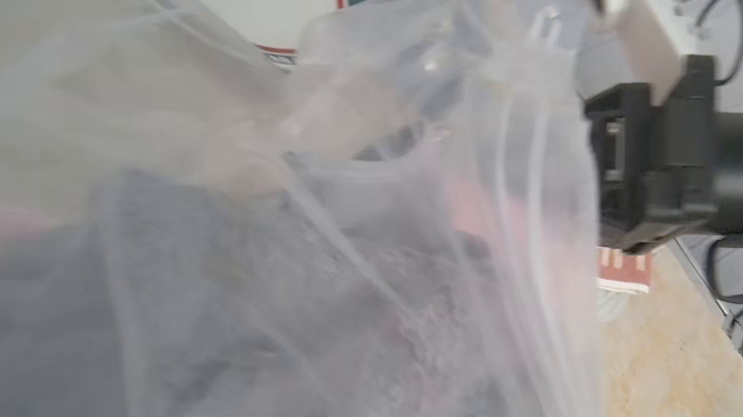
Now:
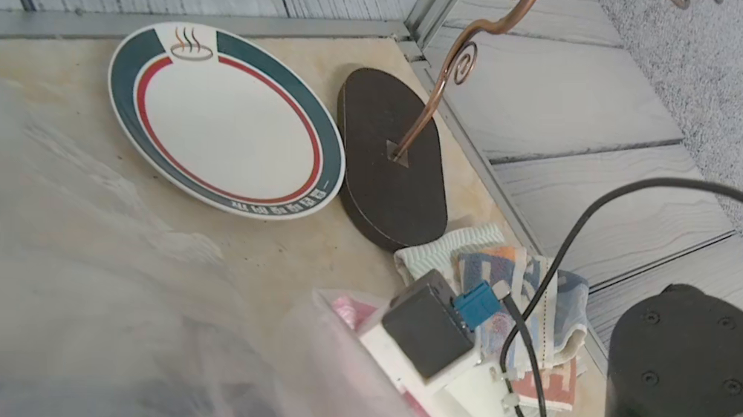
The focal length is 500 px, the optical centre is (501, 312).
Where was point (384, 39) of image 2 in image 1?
out of view
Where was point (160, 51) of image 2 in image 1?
out of view
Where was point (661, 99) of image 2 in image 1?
out of view
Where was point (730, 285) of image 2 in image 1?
out of view
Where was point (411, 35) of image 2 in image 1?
out of view
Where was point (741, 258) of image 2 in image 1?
out of view
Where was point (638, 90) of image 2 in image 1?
out of view
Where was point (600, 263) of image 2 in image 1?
hidden
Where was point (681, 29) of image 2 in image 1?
out of view
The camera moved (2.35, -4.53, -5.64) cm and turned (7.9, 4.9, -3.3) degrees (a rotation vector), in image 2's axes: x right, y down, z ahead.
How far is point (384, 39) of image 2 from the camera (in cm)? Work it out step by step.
Same point in image 1: out of view, so can't triangulate
Depth by eye: about 60.6 cm
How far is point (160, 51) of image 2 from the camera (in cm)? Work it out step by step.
Same point in image 1: out of view, so can't triangulate
Depth by eye: about 38.8 cm
